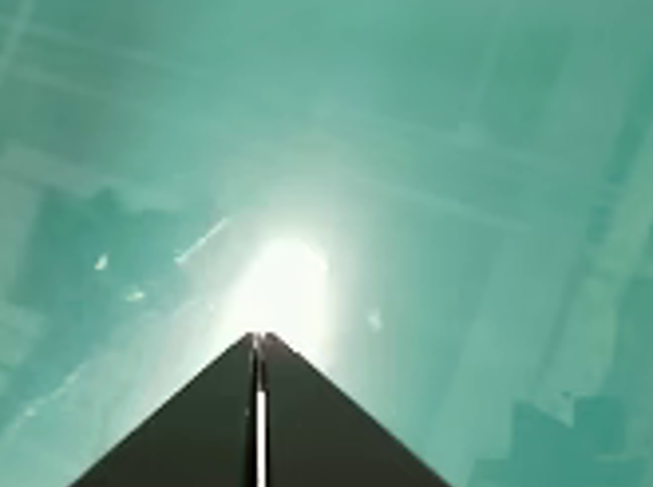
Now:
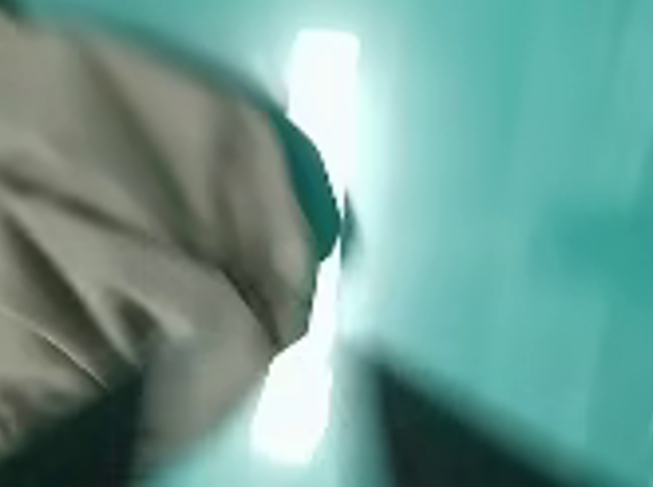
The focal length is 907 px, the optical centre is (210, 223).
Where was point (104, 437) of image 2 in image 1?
on the gripper
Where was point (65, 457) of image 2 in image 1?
on the gripper
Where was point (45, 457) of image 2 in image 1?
on the gripper
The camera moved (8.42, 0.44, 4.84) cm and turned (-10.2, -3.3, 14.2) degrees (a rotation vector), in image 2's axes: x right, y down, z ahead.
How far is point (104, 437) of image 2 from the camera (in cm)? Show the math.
Match in image 1: it moves with the camera, so can't triangulate
Depth: about 12.2 cm
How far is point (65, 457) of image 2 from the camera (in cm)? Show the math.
Match in image 1: it moves with the camera, so can't triangulate
Depth: about 11.5 cm
